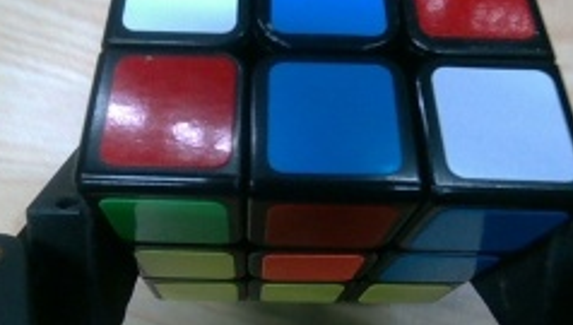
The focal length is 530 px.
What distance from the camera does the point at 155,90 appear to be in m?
0.060

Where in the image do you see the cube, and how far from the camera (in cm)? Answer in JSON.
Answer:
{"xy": [331, 71], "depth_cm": 6.3}

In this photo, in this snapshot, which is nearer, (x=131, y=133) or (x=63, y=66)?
(x=131, y=133)

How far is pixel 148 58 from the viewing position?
0.062 metres

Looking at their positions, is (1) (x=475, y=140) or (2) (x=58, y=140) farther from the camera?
(2) (x=58, y=140)

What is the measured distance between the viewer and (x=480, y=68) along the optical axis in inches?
2.55

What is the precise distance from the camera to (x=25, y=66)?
155mm

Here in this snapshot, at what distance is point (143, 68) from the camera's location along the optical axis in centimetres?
6.2

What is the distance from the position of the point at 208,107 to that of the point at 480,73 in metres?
0.033

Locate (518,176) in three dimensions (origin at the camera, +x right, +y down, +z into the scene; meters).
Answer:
(0.025, 0.001, 0.059)

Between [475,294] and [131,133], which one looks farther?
[475,294]

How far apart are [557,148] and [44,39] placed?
0.496 ft

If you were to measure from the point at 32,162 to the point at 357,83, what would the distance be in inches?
4.38

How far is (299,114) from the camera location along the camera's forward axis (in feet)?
0.198

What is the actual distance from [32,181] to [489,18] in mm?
120

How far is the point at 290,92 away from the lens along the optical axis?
0.202ft

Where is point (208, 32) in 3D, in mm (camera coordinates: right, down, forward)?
(-10, -16, 65)

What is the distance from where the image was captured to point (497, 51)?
66mm
